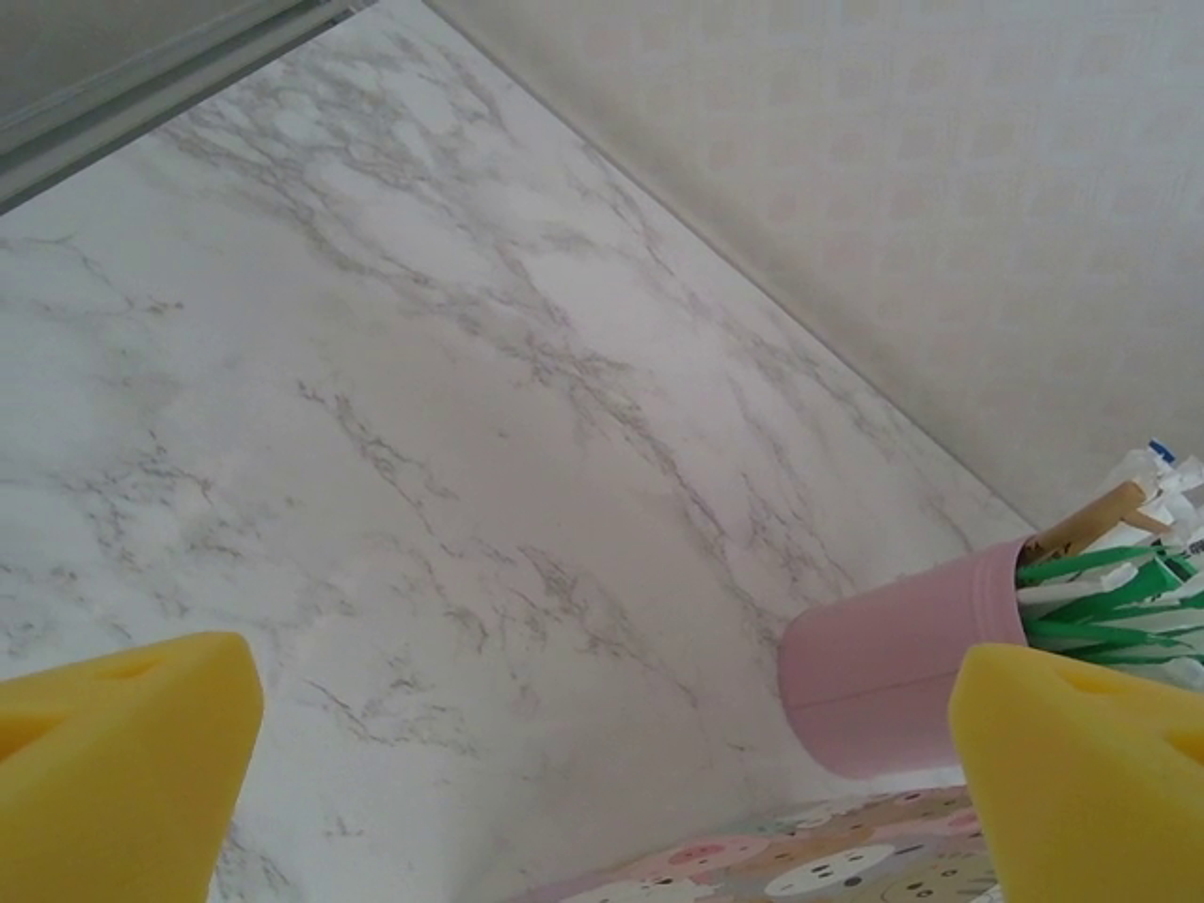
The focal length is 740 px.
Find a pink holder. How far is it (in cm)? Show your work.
Position in the image: (868, 663)
Edges: (891, 586), (952, 762)
Apparent size = sqrt((952 - 891)^2 + (762 - 586)^2) = 186 px
Real size ≈ 9.4 cm
Depth = focal length * real size / apparent size = 740 * 9.4 / 186 = 37.4 cm
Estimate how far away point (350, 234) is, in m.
0.420
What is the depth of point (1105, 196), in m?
0.493
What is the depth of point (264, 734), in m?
0.294
